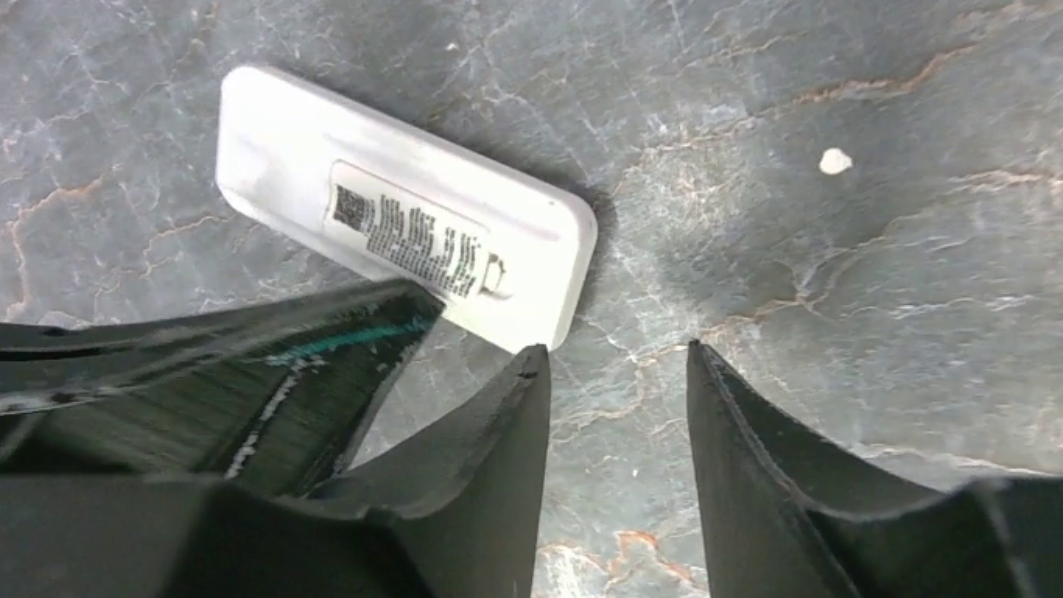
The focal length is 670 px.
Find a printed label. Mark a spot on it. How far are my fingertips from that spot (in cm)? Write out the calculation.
Where the fingertips would meet: pixel (617, 359), depth ≈ 14.9 cm
Printed label: pixel (382, 218), depth ≈ 19.2 cm
Ahead = object depth - fingertip depth = 19.2 - 14.9 = 4.3 cm
Right of the fingertips ≈ -6.8 cm
Down from the fingertips ≈ -3.5 cm
Distance = sqrt(ahead^2 + right^2 + down^2) = sqrt(4.3^2 + (-6.8)^2 + (-3.5)^2) = 8.8 cm
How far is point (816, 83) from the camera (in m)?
0.159
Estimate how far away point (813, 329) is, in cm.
17.5
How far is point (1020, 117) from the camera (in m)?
0.145
